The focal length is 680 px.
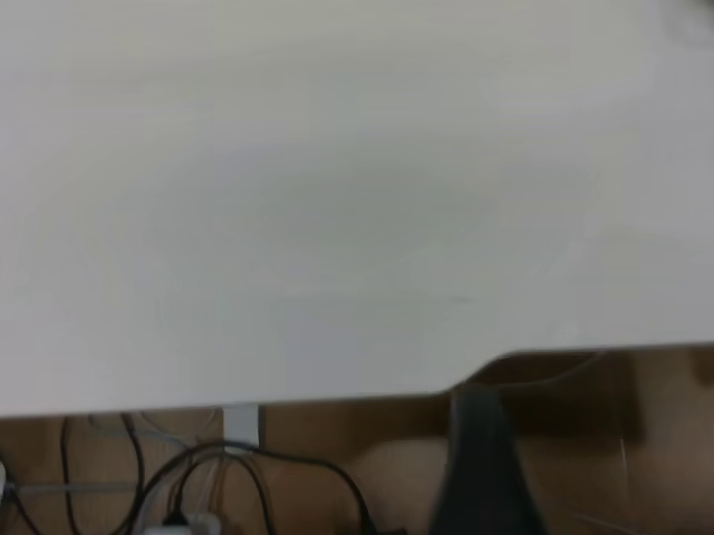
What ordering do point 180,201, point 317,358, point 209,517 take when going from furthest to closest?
point 209,517, point 180,201, point 317,358

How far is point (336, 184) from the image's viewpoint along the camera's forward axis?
1.573 ft

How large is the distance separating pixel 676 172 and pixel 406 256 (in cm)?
19.8

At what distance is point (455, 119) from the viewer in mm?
492

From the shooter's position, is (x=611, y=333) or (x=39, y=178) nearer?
(x=611, y=333)

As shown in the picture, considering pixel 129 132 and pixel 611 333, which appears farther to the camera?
pixel 129 132

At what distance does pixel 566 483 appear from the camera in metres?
1.111

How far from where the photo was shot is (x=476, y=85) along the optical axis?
49.9 centimetres

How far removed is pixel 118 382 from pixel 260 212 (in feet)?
0.478

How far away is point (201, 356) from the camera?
0.448m

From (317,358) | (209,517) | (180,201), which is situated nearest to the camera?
(317,358)

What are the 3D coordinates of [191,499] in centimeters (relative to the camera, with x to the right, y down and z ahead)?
(-27.7, 36.0, 110.1)

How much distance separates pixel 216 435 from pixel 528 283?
79.7 centimetres

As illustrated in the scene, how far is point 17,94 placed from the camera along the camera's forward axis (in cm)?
49.9

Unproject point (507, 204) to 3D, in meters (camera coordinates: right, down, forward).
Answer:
(0.099, -0.049, 0.474)

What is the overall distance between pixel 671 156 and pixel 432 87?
6.87 inches

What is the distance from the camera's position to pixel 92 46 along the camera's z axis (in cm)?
51.0

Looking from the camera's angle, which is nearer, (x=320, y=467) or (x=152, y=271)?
(x=152, y=271)

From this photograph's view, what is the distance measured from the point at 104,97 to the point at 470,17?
0.275 meters

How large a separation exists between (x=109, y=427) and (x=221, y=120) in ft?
2.621

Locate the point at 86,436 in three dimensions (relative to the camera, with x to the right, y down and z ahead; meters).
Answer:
(-0.455, 0.264, 1.129)

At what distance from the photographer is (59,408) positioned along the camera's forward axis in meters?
0.439

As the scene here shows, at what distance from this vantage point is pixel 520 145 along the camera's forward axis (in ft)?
1.596
